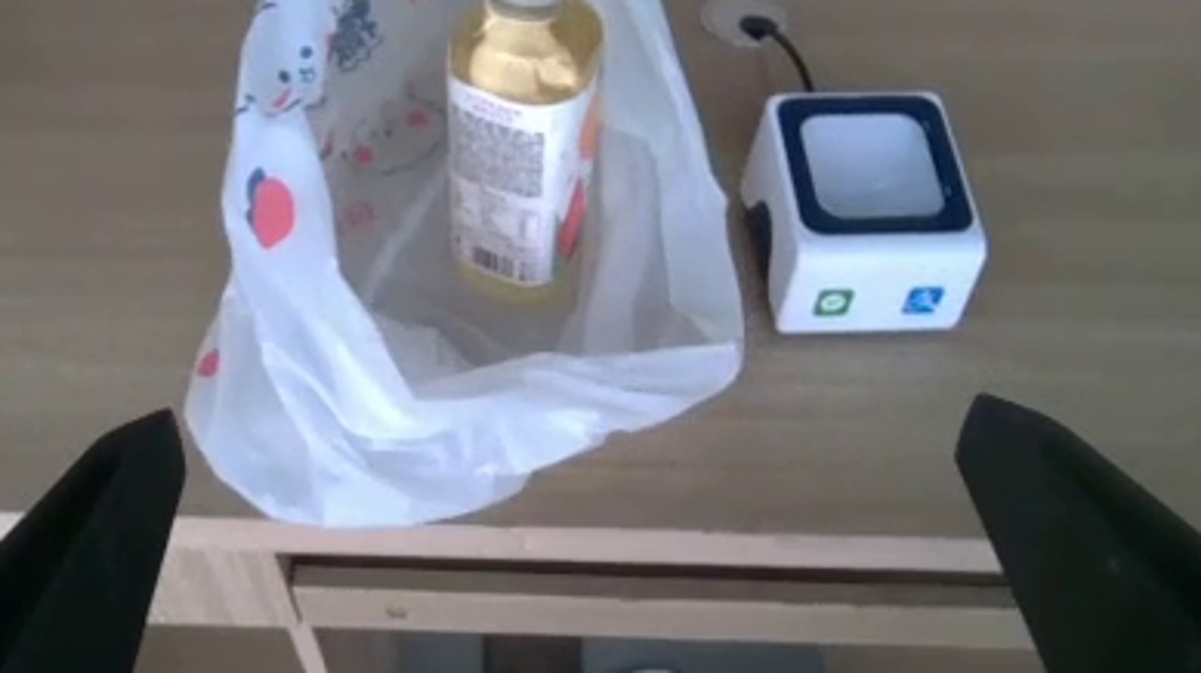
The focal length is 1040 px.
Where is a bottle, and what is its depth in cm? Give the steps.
Location: (523, 128)
Edges: (453, 101), (598, 107)
Apparent size = sqrt((598 - 453)^2 + (107 - 101)^2) = 145 px
Actual size ≈ 6.4 cm
Depth = focal length * actual size / apparent size = 1040 * 6.4 / 145 = 45.9 cm
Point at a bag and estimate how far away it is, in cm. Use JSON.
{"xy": [393, 390], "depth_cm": 36.9}
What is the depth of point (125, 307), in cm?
53.5
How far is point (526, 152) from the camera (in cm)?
45.4
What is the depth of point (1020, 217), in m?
0.57
